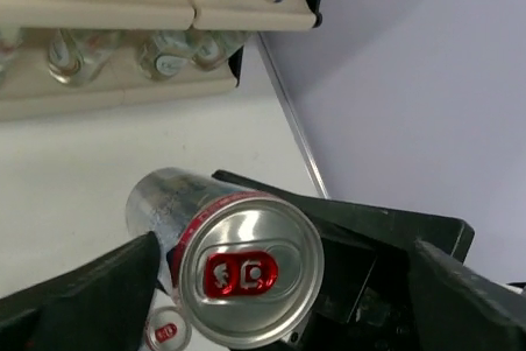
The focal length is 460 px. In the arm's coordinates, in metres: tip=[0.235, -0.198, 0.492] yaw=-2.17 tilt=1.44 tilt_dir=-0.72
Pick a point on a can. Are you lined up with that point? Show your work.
Can: at (242, 250)
Going straight down, the gripper lands at: (281, 249)
Error right in the image: about -0.011 m
Error up in the image: about -0.002 m
Image right, in the arm's axes = (cos(yaw), sin(yaw)) = (cos(-2.17), sin(-2.17)) = (-0.564, -0.826)
Image up, in the arm's axes = (-sin(yaw), cos(yaw)) = (0.826, -0.564)
Move = error right * image right + error up * image up = -0.011 * (-0.564, -0.826) + (-0.002) * (0.826, -0.564) = (0.005, 0.010) m
Target = tip + move = (0.235, -0.198) + (0.005, 0.010) = (0.240, -0.188) m
Length of the move = sqrt(0.005^2 + 0.010^2) = 0.011 m
Lined up (within 0.02 m)? 0.011 < 0.02, so yes
